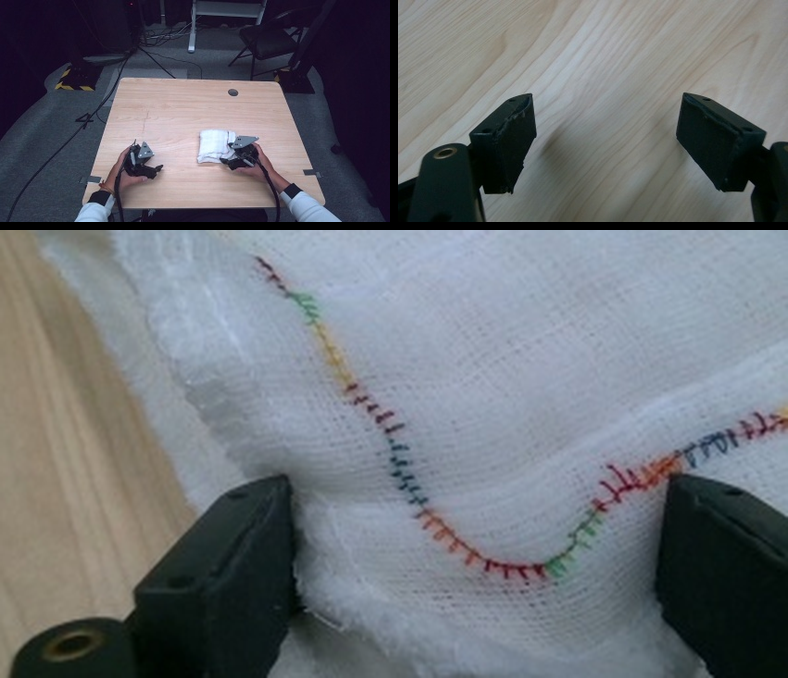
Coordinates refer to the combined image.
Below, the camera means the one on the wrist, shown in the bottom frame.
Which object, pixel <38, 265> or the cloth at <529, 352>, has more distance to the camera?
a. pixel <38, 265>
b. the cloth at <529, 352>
a
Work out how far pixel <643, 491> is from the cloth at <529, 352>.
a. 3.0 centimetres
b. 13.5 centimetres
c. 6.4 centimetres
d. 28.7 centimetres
a
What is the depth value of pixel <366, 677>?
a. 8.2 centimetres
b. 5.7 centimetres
a
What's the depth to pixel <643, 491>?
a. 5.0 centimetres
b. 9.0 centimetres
b
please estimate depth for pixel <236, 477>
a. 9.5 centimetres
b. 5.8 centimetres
a
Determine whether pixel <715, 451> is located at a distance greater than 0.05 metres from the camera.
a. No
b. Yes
b
